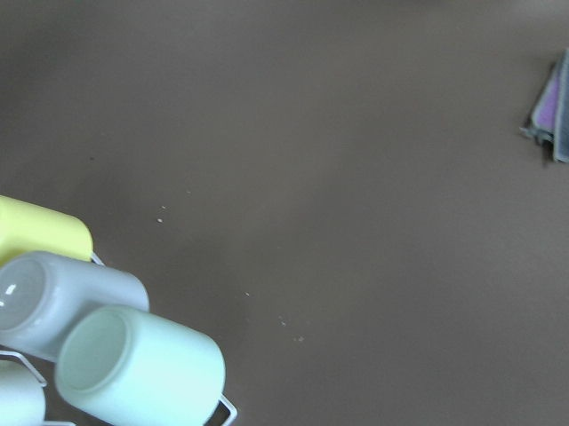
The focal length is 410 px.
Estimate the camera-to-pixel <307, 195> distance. 40.9 centimeters.
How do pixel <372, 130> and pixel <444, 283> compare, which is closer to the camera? Pixel <444, 283>.
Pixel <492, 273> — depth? 36.5 centimeters.
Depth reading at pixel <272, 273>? 38.7 centimeters.
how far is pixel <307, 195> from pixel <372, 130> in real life 9.8 centimeters.
